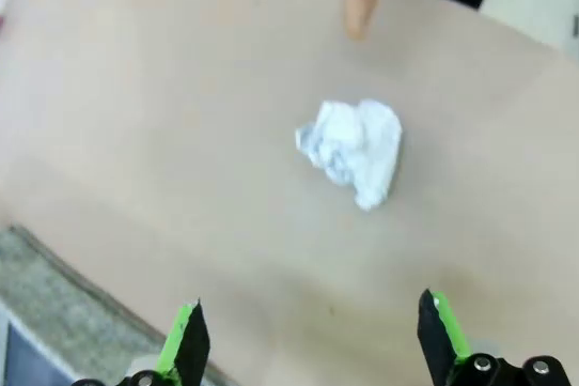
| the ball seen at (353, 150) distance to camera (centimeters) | 20 |
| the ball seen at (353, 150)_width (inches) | 2 |
